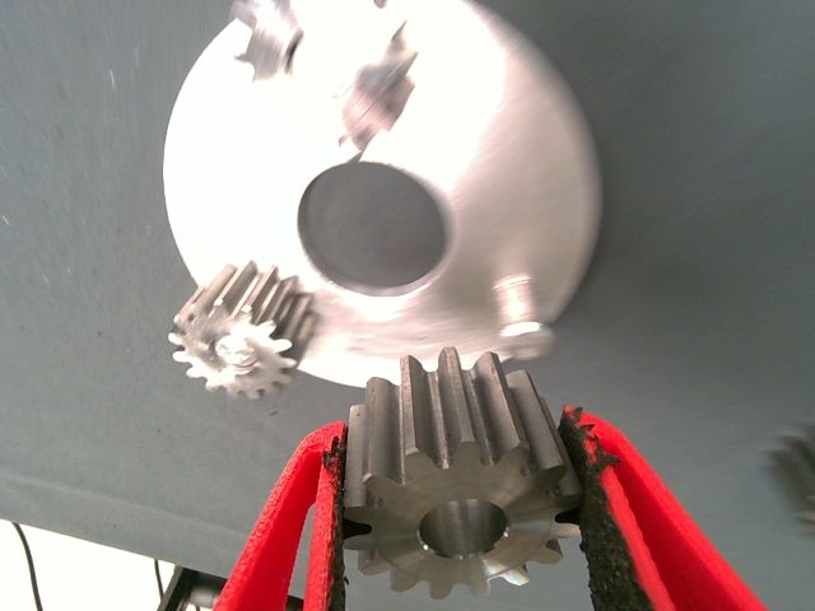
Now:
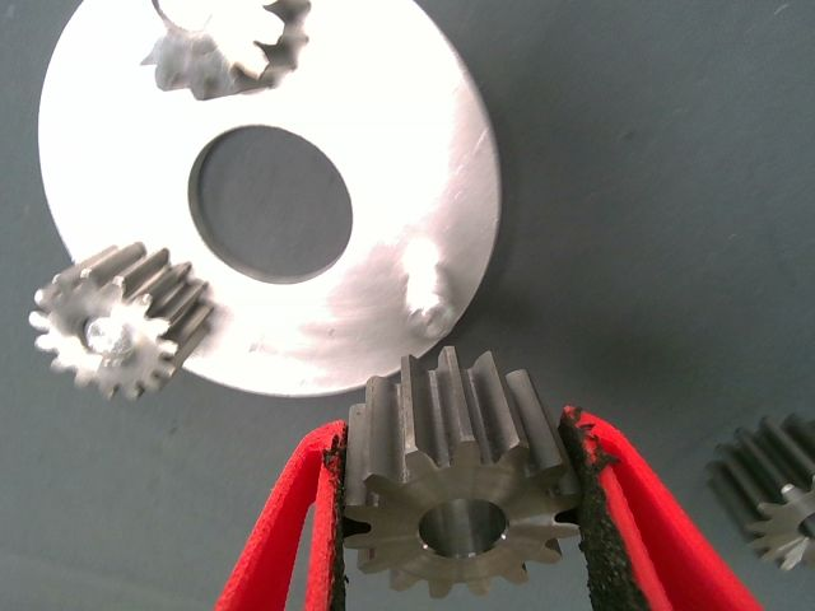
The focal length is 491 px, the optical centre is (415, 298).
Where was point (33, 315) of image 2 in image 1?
[171, 335]
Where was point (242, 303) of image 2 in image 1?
[343, 311]
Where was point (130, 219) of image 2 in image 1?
[243, 242]
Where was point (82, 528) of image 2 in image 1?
[198, 487]
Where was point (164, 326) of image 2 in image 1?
[286, 345]
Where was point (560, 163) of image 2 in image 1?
[649, 186]
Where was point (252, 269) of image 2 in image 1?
[351, 281]
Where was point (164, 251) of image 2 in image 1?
[275, 268]
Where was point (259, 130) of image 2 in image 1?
[361, 166]
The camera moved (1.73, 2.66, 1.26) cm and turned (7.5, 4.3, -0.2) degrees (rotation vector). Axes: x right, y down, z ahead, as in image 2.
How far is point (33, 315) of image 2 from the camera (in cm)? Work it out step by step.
Match in image 1: (171, 335)
Lens distortion: small
Without the rotation = (171, 335) rotated by (-7.5, -4.3, 0.2) degrees = (118, 403)
Disparity in y = 403 - 315 = 88 px
Pixels from centre = 403 - 298 = 105 px
Depth = (focal length * move down - pixels from centre * move ahead) / disparity = (491 * 2.66 - 105 * 1.26) / 88 = (1306.06 - 132.3) / 88 = 1173.76 / 88 = 13.3 cm
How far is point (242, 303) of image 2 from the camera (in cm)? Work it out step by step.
Match in image 1: (343, 311)
Lens distortion: small
Without the rotation = (343, 311) rotated by (-7.5, -4.3, 0.2) degrees = (304, 376)
Disparity in y = 376 - 303 = 73 px
Pixels from centre = 376 - 298 = 78 px
Depth = (focal length * move down - pixels from centre * move ahead) / disparity = (491 * 2.66 - 78 * 1.26) / 73 = (1306.06 - 98.28) / 73 = 1207.78 / 73 = 16.5 cm
